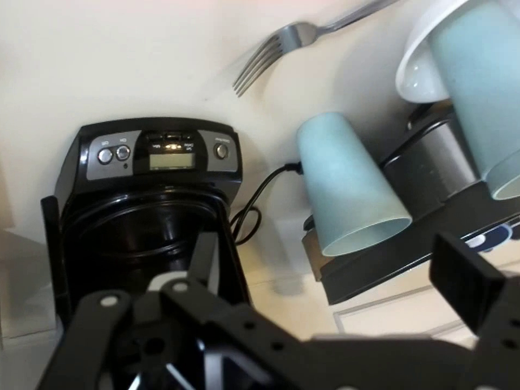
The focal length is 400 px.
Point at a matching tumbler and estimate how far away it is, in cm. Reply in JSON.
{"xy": [351, 184], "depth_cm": 36.1}
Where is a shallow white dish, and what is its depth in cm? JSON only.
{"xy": [416, 81], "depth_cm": 34.8}
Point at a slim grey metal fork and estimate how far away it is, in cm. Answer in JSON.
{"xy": [299, 37], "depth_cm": 28.9}
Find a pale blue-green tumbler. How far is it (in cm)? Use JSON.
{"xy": [508, 92], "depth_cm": 27.4}
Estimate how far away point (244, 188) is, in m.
0.489
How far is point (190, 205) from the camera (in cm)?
36.0
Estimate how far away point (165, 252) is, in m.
0.441
